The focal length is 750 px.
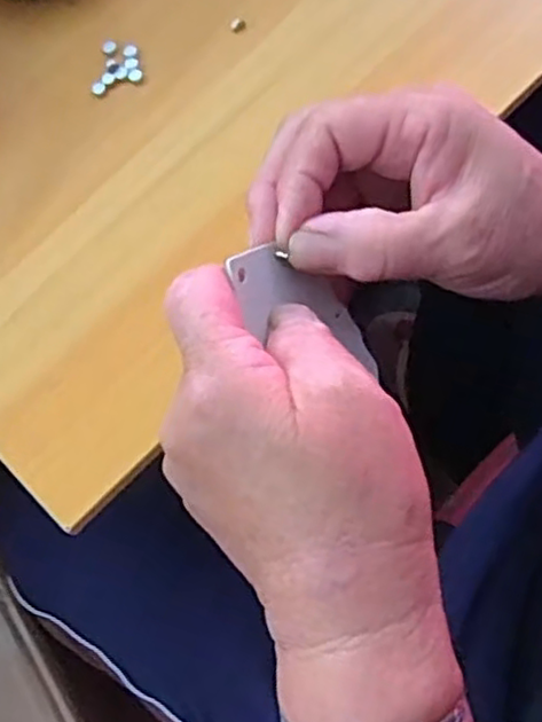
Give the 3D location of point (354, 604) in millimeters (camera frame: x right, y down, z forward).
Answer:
(23, 68, 206)

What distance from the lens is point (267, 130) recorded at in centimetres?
36.7

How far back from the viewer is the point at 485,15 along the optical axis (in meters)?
0.393

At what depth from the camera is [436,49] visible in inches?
15.19

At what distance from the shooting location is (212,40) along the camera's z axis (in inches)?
15.31

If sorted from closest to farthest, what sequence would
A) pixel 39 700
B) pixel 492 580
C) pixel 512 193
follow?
pixel 512 193, pixel 492 580, pixel 39 700

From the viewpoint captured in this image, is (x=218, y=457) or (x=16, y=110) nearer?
(x=218, y=457)

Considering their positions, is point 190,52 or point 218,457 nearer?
point 218,457

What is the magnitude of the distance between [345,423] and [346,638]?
6.0 cm

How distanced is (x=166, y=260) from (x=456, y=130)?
0.148 metres

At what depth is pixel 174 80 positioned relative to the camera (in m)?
0.381

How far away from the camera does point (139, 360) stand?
34.1 centimetres

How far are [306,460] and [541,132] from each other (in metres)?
0.361

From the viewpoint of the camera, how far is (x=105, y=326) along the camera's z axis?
0.343 metres

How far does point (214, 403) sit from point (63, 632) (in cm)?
28.4

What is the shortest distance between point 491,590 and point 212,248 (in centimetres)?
19.8

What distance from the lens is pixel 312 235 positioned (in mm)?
257

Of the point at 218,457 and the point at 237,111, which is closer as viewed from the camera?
the point at 218,457

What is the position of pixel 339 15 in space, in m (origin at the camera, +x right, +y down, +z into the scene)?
(0.034, -0.173, 0.387)

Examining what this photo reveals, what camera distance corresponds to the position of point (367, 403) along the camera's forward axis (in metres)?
0.209

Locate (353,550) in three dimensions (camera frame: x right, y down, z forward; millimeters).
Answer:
(23, 52, 204)

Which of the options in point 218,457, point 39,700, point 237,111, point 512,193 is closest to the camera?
point 218,457
